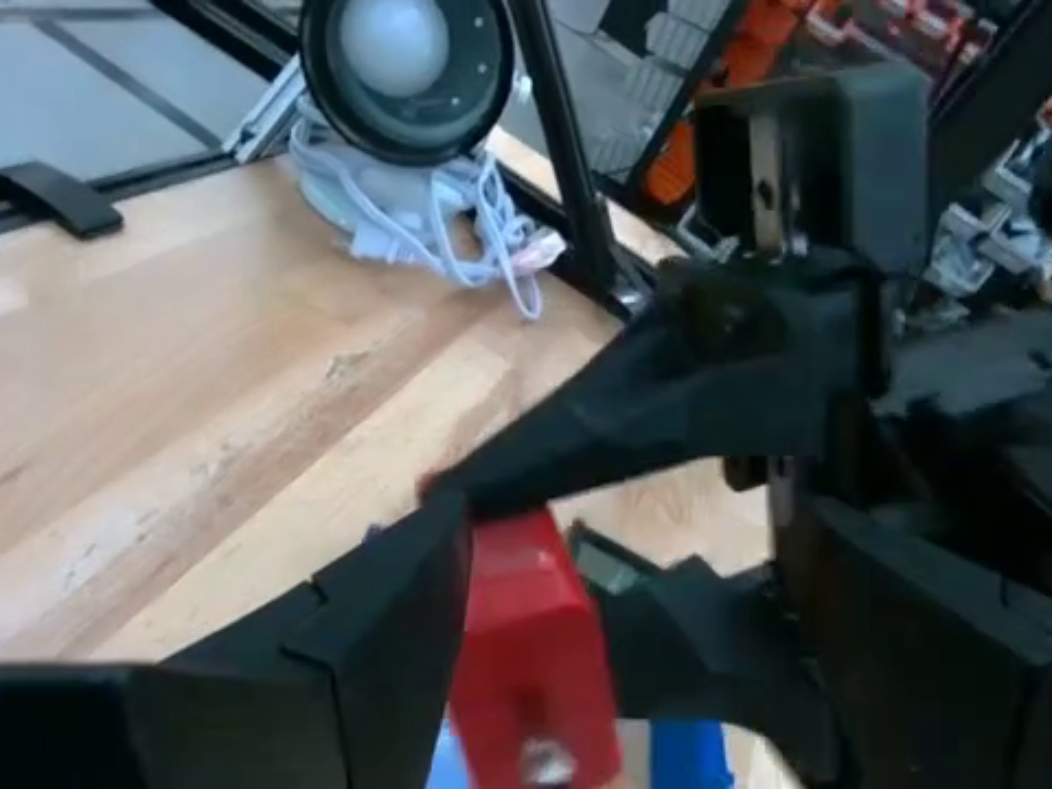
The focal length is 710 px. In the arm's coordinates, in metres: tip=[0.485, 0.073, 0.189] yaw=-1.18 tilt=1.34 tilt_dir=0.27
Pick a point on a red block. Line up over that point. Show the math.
Red block: at (533, 689)
Spot straight below the gripper: (575, 578)
Offset right in the picture ≈ 0.000 m
Offset up in the picture ≈ -0.012 m
Picture right, in the arm's axes = (cos(yaw), sin(yaw)) = (cos(-1.18), sin(-1.18)) = (0.381, -0.925)
Picture up, in the arm's axes = (-sin(yaw), cos(yaw)) = (0.925, 0.381)
Move = offset right * picture right + offset up * picture up = 0.000 * (0.381, -0.925) + (-0.012) * (0.925, 0.381) = (-0.011, -0.005) m
Goal = tip + move = (0.485, 0.073) + (-0.011, -0.005) = (0.474, 0.068) m
Length of the move = sqrt((-0.011)^2 + (-0.005)^2) = 0.012 m
Lined up before the move (within 0.02 m)? 0.012 < 0.02, so yes
